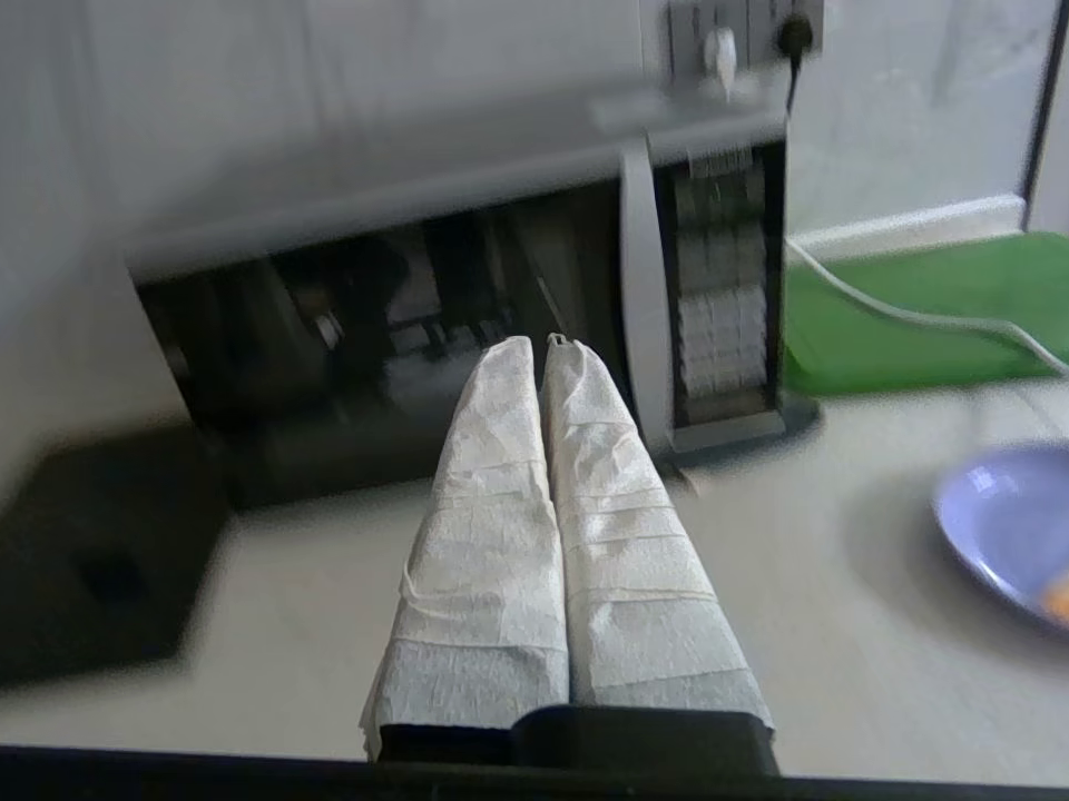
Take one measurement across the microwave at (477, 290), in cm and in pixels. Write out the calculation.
Physical size: about 47.1 cm
Opposite edges: (152, 328), (780, 255)
Size in pixels = sqrt((780 - 152)^2 + (328 - 255)^2) = 632 px
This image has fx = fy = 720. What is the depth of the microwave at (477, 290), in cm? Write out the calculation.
Depth = focal length * physical size / size in pixels = 720 * 47.1 / 632 = 53.7 cm
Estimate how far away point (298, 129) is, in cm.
82.0
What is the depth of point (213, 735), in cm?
49.4
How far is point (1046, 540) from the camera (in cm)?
49.4
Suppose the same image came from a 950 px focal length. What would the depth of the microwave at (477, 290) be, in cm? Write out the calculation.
Depth = focal length * physical size / size in pixels = 950 * 47.1 / 632 = 70.8 cm
